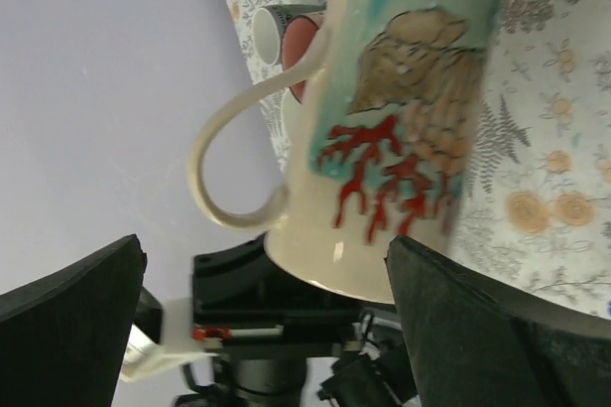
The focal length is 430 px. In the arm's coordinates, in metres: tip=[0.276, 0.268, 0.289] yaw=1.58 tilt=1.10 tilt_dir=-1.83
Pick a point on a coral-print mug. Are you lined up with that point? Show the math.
Coral-print mug: at (393, 63)
Spot straight below the gripper: (415, 189)
Gap right in the image ≈ -0.030 m
Gap up in the image ≈ 0.042 m
Image right, in the arm's axes = (cos(yaw), sin(yaw)) = (cos(1.58), sin(1.58)) = (-0.009, 1.000)
Image up, in the arm's axes = (-sin(yaw), cos(yaw)) = (-1.000, -0.009)
Move = gap right × image right + gap up × image up = -0.030 × (-0.009, 1.000) + 0.042 × (-1.000, -0.009) = (-0.042, -0.030) m
Goal = tip + move = (0.276, 0.268) + (-0.042, -0.030) = (0.234, 0.238) m
Distance to move = √((-0.042)² + (-0.030)²) = 0.052 m
Lined up (within 0.02 m)? 0.052 ≥ 0.02, so no
